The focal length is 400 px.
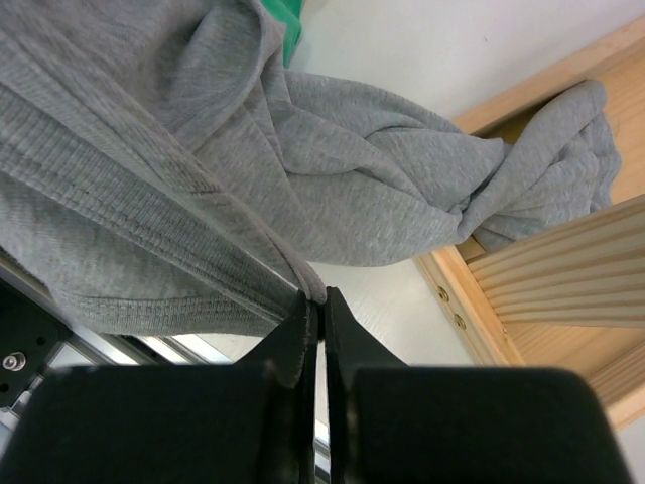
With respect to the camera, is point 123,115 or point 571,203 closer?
point 123,115

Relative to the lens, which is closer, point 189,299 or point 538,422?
point 538,422

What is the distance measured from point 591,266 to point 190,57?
0.741 feet

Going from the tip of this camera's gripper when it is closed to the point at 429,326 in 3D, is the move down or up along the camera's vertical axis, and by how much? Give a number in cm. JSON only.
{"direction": "down", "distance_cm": 4.3}

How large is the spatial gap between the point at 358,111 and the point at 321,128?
0.034m

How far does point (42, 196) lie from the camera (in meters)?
0.129

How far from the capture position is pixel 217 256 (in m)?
0.134

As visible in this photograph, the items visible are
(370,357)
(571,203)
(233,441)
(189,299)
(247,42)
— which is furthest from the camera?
(571,203)

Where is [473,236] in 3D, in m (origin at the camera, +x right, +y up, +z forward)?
(0.111, 0.008, 0.299)

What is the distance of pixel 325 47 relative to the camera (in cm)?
34.2

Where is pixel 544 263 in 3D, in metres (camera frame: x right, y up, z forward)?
(0.109, -0.009, 0.195)

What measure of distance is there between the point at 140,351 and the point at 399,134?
24.4 cm

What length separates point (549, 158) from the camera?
0.894ft

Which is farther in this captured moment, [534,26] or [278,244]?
[534,26]

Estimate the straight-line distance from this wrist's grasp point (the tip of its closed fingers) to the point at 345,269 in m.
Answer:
0.163

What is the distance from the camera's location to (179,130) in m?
0.200

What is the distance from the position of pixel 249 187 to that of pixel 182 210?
0.089 meters

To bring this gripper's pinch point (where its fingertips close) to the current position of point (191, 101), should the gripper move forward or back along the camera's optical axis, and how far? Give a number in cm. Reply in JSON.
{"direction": "forward", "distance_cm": 6.0}

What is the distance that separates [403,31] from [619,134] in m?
0.205

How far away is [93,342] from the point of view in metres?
0.294

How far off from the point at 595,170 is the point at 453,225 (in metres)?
0.126

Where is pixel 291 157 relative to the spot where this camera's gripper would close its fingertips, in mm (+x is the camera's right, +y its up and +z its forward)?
(-19, 72, 84)

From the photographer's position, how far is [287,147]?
23.4cm

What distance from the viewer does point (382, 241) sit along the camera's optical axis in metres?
0.243

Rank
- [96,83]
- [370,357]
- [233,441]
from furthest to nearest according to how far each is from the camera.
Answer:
[96,83] > [370,357] > [233,441]

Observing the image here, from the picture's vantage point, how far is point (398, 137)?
0.248m

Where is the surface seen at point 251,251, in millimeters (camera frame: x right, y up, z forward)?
(-25, -2, 132)
